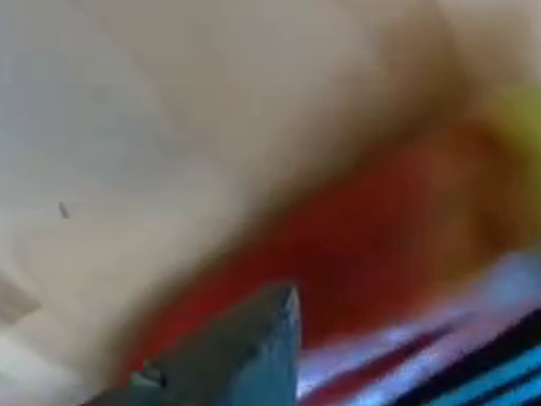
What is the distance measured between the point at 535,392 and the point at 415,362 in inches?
1.97

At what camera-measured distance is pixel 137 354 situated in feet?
0.539

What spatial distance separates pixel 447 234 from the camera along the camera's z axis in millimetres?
121

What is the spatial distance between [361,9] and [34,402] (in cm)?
12.0

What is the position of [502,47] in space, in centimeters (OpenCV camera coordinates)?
(4.2, -2.8, 11.9)

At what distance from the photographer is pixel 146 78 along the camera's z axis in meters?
0.116

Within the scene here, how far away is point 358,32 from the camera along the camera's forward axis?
11.4 centimetres

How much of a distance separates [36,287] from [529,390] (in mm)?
117

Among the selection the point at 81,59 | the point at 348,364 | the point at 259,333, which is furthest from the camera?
the point at 348,364

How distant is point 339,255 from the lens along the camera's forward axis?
5.17 inches

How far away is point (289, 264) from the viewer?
137 mm

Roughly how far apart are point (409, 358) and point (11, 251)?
7.9cm

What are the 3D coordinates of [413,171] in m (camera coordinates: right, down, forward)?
(0.027, -0.006, 0.126)

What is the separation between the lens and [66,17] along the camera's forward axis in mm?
108

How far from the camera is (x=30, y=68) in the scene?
11.3 cm

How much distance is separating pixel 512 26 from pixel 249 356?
0.251ft

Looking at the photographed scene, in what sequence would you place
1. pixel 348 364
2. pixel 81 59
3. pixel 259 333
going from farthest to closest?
pixel 348 364
pixel 81 59
pixel 259 333

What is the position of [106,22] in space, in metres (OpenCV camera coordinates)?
(-0.024, -0.027, 0.109)

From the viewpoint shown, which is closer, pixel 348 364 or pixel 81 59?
pixel 81 59

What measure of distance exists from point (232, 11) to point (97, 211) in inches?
1.87

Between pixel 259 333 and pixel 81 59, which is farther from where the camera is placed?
pixel 81 59

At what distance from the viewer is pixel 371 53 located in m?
0.117

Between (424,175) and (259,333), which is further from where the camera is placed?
(424,175)
